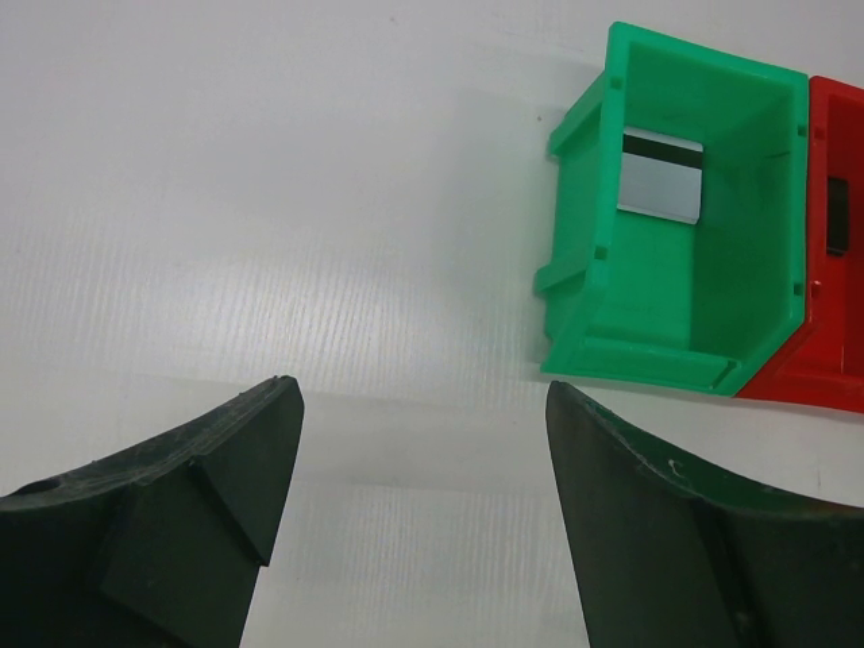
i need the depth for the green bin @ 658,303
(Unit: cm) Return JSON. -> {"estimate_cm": 33.8}
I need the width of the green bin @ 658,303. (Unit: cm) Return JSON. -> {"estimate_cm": 13.0}
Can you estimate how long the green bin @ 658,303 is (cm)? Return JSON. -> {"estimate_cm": 18.4}
